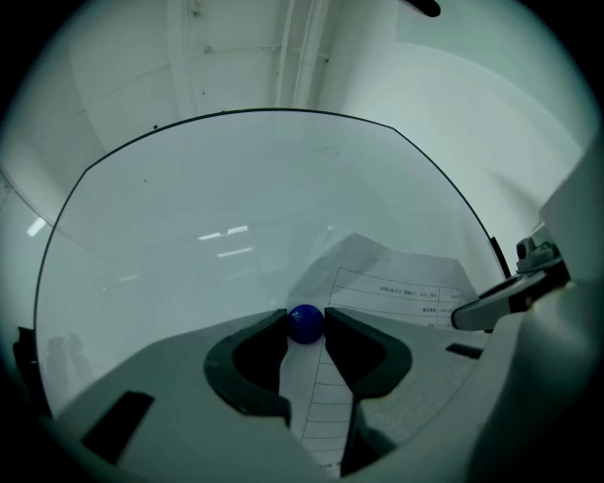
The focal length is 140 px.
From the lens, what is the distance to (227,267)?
116mm

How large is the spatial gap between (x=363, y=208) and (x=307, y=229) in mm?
86

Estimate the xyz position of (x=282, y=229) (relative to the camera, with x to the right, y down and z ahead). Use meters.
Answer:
(-0.021, -0.011, 0.142)

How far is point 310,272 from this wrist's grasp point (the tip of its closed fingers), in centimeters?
3.0

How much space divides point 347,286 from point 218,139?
12.65 inches

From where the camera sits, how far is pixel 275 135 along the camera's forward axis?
238mm

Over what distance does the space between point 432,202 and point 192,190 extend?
414 mm

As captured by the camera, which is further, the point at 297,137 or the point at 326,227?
the point at 297,137

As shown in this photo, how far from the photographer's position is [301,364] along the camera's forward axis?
88 mm

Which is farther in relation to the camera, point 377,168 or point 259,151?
point 377,168

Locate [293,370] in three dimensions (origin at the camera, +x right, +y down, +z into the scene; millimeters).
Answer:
(-8, 98, 85)

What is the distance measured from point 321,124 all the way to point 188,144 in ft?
1.022

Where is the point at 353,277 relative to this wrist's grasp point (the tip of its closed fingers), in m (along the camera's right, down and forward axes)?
(0.039, -0.019, 0.017)

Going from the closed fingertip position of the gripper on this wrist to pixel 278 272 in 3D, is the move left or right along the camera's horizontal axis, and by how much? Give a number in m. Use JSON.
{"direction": "left", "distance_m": 0.029}

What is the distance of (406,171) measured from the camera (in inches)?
10.41

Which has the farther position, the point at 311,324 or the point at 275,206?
the point at 275,206

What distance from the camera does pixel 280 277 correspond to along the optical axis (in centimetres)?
11.9

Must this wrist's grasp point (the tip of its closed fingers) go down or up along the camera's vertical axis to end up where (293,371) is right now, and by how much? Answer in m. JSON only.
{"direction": "down", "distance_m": 0.045}

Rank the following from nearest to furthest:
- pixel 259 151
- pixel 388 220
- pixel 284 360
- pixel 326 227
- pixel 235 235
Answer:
pixel 284 360 → pixel 235 235 → pixel 326 227 → pixel 388 220 → pixel 259 151

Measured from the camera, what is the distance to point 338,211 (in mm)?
165

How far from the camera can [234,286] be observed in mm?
110

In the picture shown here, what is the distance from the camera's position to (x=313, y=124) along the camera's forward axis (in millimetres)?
295

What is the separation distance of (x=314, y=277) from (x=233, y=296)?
0.071m

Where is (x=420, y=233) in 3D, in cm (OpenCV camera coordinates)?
(17.2, -1.1, 17.5)

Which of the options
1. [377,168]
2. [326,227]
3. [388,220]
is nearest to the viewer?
[326,227]

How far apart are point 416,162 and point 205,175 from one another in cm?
50.5

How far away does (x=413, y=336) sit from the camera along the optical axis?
11.0cm
